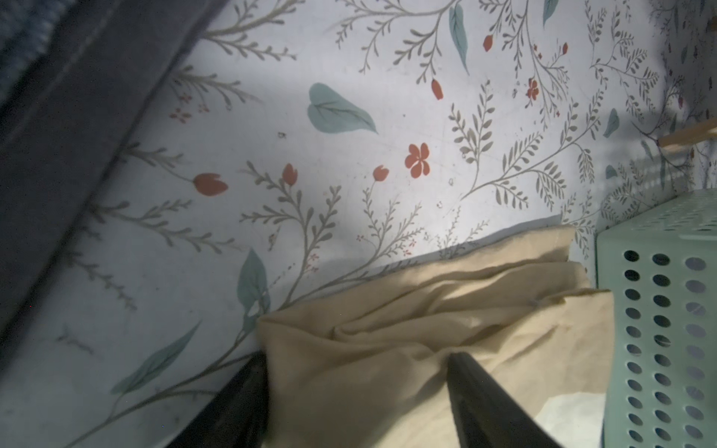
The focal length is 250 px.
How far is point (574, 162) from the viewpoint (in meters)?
0.192

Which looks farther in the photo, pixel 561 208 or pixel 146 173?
pixel 561 208

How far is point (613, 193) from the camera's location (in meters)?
0.223

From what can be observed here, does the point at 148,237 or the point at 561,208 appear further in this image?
the point at 561,208

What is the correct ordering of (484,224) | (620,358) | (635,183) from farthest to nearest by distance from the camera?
(635,183)
(620,358)
(484,224)

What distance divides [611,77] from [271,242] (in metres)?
0.300

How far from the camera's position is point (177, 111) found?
0.269 ft

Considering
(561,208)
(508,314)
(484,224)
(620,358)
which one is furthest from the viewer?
(620,358)

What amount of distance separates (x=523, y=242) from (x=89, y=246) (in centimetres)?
20.1

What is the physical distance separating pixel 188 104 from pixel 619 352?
329 millimetres

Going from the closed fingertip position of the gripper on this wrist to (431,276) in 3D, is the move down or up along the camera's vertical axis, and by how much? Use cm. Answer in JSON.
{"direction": "up", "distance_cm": 2.5}

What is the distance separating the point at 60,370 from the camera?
73mm

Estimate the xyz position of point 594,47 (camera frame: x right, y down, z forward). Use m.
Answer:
(0.187, -0.130, 0.197)

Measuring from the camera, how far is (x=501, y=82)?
15.1 cm

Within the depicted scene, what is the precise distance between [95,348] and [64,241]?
0.031m

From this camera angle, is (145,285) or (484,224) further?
(484,224)

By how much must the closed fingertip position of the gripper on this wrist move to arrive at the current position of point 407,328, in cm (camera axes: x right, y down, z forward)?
(2.2, -0.7, 1.6)

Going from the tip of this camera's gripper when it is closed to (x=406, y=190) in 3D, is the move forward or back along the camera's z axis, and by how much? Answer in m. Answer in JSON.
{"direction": "forward", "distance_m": 0.029}

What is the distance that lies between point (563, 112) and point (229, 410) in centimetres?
24.9

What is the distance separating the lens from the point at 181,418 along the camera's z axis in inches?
3.39

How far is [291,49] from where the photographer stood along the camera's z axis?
0.317ft

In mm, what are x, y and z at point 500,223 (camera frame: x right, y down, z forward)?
(89, 0, 156)

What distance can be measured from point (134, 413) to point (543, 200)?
0.772 ft

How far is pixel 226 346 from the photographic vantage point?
0.092m

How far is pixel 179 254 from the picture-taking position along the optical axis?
0.084m

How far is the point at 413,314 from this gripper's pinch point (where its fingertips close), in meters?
0.037

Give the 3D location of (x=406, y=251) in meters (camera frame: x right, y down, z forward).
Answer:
(0.025, 0.013, 0.125)
